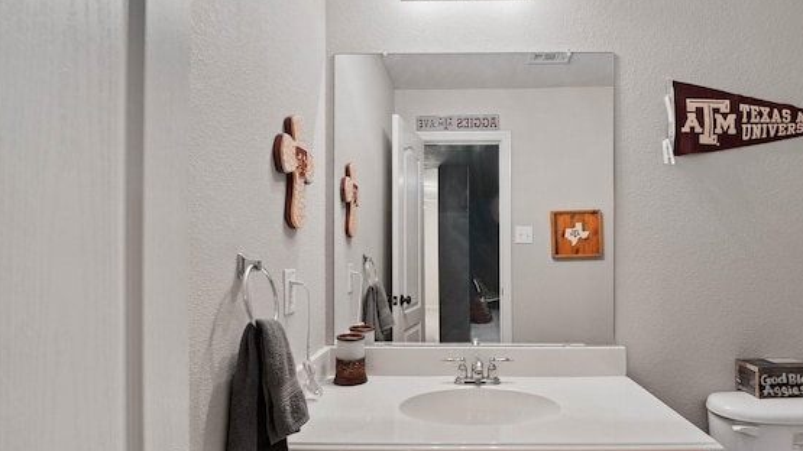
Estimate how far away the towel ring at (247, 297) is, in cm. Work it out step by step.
Edge pixels: (262, 265), (272, 320)
Actual span ≈ 11.5 cm
Apparent span = √((272 - 262)² + (320 - 265)²) = 56 px
Focal length ≈ 520 px
Distance from the camera = focal length × actual span / apparent span = 520 × 11.5 / 56 = 106.8 cm
